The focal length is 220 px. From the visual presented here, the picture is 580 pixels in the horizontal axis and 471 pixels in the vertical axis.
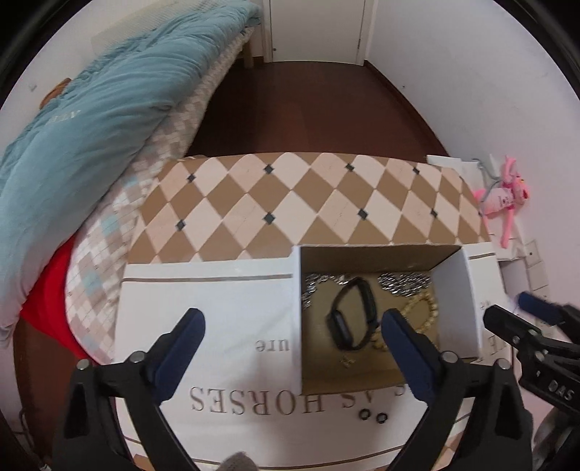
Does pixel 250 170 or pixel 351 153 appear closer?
pixel 250 170

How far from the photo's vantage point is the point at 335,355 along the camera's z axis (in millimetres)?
207

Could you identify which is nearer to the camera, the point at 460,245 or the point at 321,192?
the point at 460,245

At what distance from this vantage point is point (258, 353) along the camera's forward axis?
210 mm

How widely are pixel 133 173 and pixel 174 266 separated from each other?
20.8cm

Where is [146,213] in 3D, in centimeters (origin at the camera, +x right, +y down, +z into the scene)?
(-21.8, -5.0, 28.4)

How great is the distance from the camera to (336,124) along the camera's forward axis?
1066mm

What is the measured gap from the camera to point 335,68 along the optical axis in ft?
4.832

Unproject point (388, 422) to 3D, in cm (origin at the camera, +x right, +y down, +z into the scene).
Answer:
(10.8, 19.6, 17.1)

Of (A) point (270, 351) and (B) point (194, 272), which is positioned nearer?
(A) point (270, 351)

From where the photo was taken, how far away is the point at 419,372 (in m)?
0.066

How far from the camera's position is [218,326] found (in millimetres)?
222

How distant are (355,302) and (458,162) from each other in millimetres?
822

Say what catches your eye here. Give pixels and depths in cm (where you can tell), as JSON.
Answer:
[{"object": "white cloth", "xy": [241, 320], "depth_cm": 22.5}, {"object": "open cardboard box", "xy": [455, 300], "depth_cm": 19.0}, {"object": "black watch band", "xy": [349, 318]}, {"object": "silver chain", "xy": [402, 282]}, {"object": "teal duvet", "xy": [90, 126]}, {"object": "beige bead bracelet", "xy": [422, 314]}]

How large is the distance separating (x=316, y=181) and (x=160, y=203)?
234mm

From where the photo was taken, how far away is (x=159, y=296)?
0.764 feet

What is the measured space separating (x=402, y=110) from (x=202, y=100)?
1363 millimetres

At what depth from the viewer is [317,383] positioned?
0.170 m
